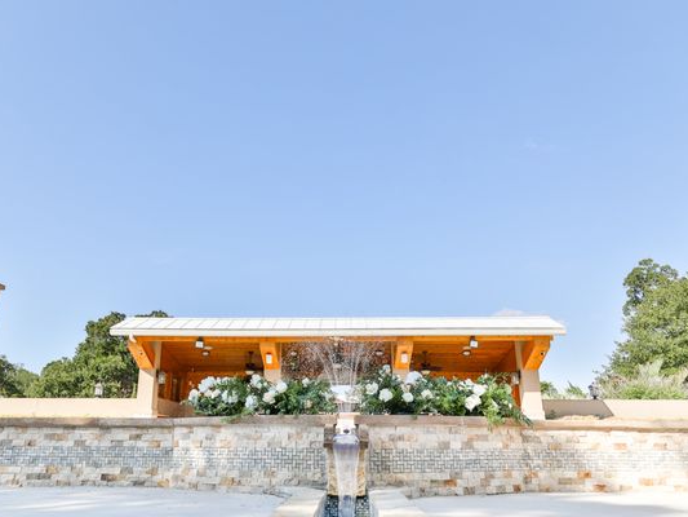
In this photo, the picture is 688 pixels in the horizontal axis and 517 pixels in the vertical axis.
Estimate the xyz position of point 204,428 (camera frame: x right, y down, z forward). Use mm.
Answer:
(-1757, 2142, 6440)

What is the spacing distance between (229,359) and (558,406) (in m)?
8.45

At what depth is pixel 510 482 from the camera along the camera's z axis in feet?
20.3

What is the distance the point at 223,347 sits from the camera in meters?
12.3

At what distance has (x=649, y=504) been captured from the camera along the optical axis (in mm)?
5246

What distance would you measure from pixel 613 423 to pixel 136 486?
6.08 metres

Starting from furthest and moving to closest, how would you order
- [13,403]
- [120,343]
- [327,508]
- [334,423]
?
1. [120,343]
2. [13,403]
3. [334,423]
4. [327,508]

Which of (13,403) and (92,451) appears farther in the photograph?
(13,403)

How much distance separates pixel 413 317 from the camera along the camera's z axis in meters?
12.0

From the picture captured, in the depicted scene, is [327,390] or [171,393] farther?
[171,393]

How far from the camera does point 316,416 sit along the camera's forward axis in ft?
20.8

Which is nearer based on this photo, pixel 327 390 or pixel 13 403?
pixel 327 390

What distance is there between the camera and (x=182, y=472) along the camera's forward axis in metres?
6.33

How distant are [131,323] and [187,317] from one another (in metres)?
1.64

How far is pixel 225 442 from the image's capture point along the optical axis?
6.33 metres

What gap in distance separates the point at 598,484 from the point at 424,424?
2.28 meters

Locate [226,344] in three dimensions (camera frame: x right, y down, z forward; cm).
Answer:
(-275, 202, 1198)

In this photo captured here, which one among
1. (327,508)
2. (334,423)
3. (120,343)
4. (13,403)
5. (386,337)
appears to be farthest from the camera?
(120,343)

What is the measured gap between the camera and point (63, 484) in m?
6.42

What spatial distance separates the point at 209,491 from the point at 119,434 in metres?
1.48

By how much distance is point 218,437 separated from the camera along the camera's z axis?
6.37m

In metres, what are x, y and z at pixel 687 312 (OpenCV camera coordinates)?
(17.60, 2.76, 26.50)

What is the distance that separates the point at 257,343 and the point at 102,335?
19.6 metres
